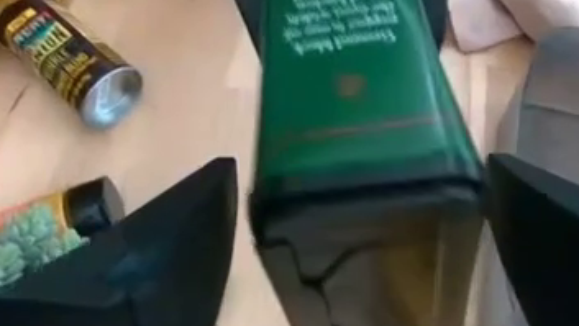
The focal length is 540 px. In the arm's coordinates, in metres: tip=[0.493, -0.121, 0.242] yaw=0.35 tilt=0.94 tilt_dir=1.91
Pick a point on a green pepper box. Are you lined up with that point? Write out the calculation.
Green pepper box: pixel (364, 195)
Going straight down, the gripper lands at: (352, 187)
Offset right in the picture ≈ -0.003 m
Offset up in the picture ≈ -0.017 m
Picture right, in the arm's axes = (cos(yaw), sin(yaw)) = (cos(0.35), sin(0.35)) = (0.939, 0.343)
Picture up, in the arm's axes = (-sin(yaw), cos(yaw)) = (-0.343, 0.939)
Move = offset right * picture right + offset up * picture up = -0.003 * (0.939, 0.343) + (-0.017) * (-0.343, 0.939) = (0.003, -0.017) m
Target = tip + move = (0.493, -0.121) + (0.003, -0.017) = (0.496, -0.138) m
Distance to move = sqrt(0.003^2 + (-0.017)^2) = 0.017 m
Lined up (within 0.02 m)? 0.017 < 0.02, so yes
